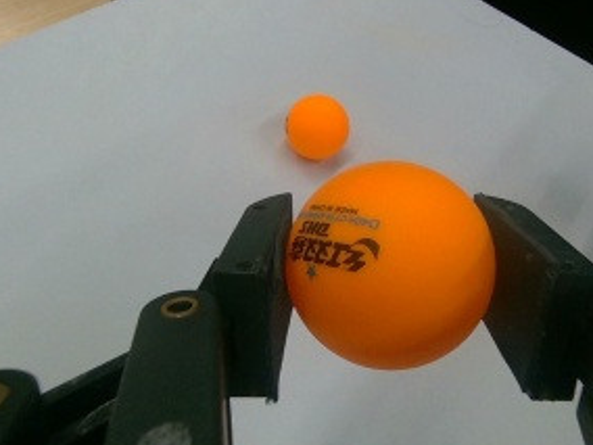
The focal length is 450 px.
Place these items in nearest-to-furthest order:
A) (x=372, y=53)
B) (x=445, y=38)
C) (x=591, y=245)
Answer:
(x=591, y=245) → (x=372, y=53) → (x=445, y=38)

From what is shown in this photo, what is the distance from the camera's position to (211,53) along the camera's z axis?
34.0 centimetres

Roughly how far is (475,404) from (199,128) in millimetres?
231

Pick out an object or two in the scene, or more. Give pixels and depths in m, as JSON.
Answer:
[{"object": "ball", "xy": [389, 264], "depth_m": 0.079}]

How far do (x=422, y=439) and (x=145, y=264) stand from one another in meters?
0.17

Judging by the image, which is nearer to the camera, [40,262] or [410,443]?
[410,443]

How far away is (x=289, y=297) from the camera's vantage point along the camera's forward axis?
9.4cm

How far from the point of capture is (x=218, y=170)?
28.4 cm

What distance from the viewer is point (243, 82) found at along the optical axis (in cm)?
32.8

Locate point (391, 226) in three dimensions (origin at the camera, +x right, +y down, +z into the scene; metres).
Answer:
(0.017, 0.001, 0.081)

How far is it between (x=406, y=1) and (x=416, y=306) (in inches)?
16.36

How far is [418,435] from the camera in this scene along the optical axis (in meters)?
0.22

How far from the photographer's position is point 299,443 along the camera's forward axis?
207 mm

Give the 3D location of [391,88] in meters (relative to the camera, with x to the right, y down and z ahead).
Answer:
(0.075, -0.104, 0.349)

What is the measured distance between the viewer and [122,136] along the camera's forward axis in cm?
28.7

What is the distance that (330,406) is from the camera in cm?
21.8

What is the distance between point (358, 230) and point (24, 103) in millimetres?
282

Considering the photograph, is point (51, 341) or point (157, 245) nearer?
point (51, 341)
